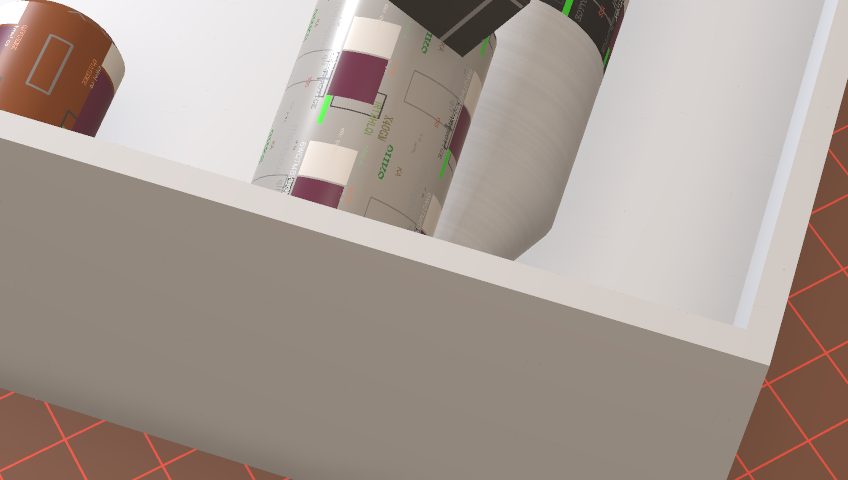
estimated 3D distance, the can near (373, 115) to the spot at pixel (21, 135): 14.6 cm.
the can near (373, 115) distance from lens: 80.4 cm.
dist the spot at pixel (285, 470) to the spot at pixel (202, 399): 5.8 cm.
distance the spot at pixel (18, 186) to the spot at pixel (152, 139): 23.2 cm.
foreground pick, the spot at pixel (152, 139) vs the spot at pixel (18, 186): The spot at pixel (18, 186).
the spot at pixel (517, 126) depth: 88.2 cm.
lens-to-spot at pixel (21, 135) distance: 71.6 cm.
